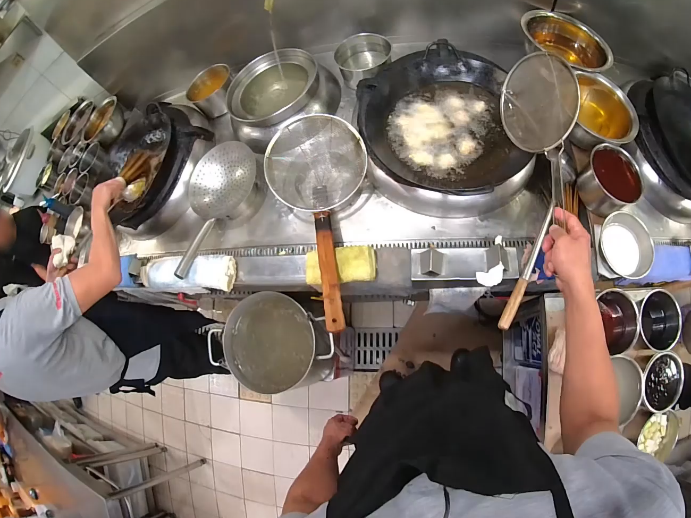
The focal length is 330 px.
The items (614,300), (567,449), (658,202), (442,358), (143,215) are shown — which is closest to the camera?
(567,449)

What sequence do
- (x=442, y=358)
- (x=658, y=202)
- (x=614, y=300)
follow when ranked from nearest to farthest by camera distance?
(x=614, y=300) < (x=658, y=202) < (x=442, y=358)

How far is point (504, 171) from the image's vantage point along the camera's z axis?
2.307 ft

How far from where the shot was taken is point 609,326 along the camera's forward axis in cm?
61.9

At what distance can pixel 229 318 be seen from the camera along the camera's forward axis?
3.251 ft

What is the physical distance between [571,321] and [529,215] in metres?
0.47

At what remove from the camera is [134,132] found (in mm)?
1036

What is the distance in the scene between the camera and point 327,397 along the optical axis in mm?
1435

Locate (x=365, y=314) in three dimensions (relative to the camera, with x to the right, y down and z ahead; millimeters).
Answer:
(91, 252, 1478)

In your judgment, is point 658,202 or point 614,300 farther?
point 658,202

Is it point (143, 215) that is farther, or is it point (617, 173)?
point (143, 215)

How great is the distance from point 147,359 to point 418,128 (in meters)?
1.03

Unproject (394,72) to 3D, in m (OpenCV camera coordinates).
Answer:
(0.124, -0.525, 0.802)

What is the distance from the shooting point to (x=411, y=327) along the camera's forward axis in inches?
56.85

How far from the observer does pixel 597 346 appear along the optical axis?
346 mm

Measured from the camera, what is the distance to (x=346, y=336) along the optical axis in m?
1.47

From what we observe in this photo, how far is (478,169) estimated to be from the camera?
0.71 m

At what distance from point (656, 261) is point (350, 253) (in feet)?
2.77

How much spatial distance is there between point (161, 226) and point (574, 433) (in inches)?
50.01

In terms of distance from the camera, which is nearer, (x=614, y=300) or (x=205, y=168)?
(x=614, y=300)

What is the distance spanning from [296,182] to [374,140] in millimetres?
264

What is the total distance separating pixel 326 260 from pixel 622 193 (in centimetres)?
73.9

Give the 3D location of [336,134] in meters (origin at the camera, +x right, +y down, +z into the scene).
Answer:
(-0.031, -0.348, 0.871)
